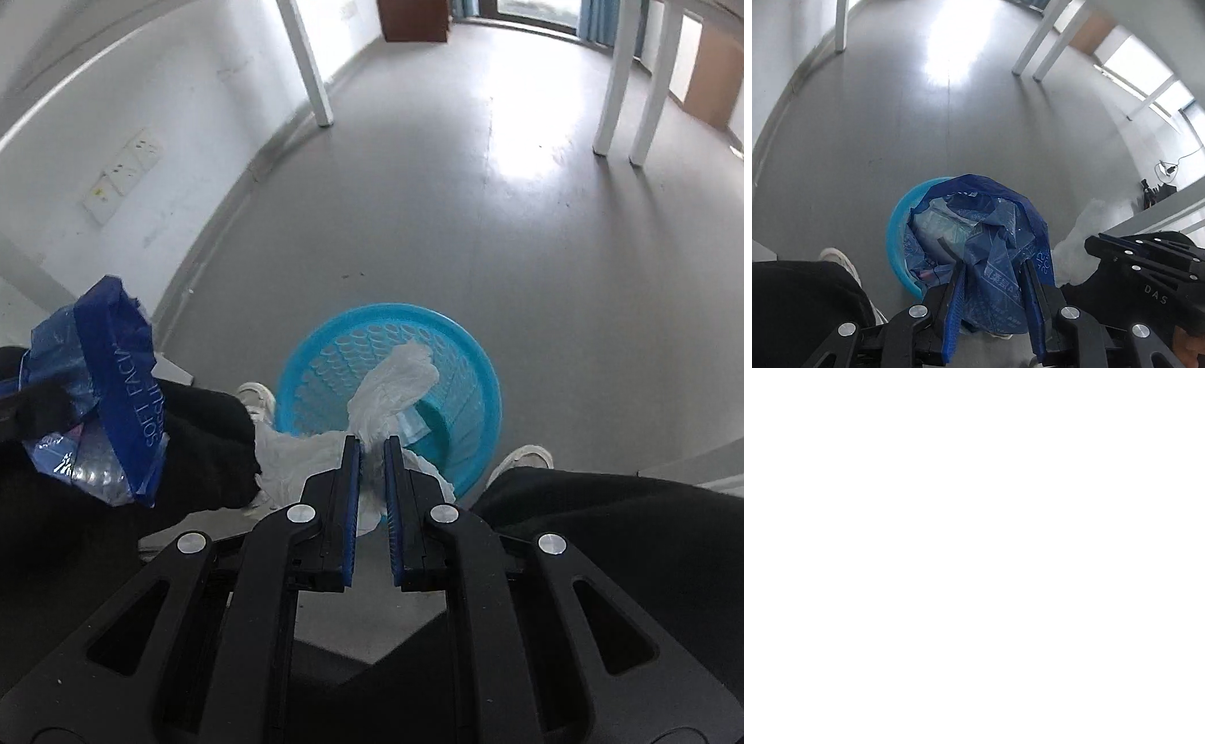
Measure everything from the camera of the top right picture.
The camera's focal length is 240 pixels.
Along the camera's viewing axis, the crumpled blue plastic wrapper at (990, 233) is 4.8 inches out.
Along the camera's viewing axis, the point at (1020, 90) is 48.1 inches out.
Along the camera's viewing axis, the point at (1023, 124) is 42.3 inches out.
